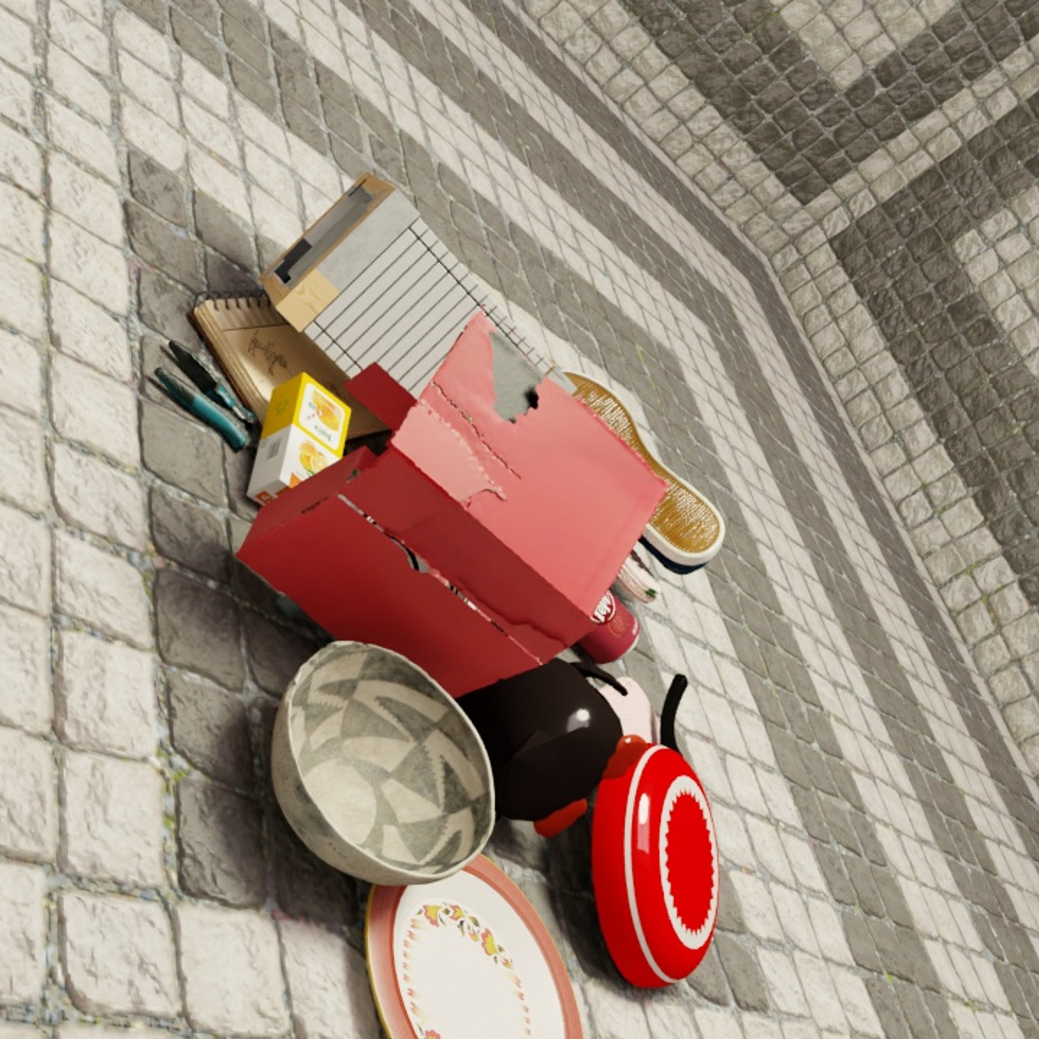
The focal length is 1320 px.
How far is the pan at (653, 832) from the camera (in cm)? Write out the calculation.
Opposite edges: (682, 676), (639, 987)
True size ≈ 28.9 cm
Size in the image = √((682 - 639)² + (987 - 676)²) = 314 px
Distance from the camera = focal length × true size / size in the image = 1320 × 28.9 / 314 = 121.5 cm
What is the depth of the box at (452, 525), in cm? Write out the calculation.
Opposite edges: (548, 375), (338, 639)
True size ≈ 24.4 cm
Size in the image = √((548 - 338)² + (639 - 375)²) = 337 px
Distance from the camera = focal length × true size / size in the image = 1320 × 24.4 / 337 = 95.6 cm
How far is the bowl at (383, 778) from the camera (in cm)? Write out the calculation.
Opposite edges: (378, 646), (380, 885)
True size ≈ 16.7 cm
Size in the image = √((380 - 378)² + (885 - 646)²) = 239 px
Distance from the camera = focal length × true size / size in the image = 1320 × 16.7 / 239 = 92.2 cm
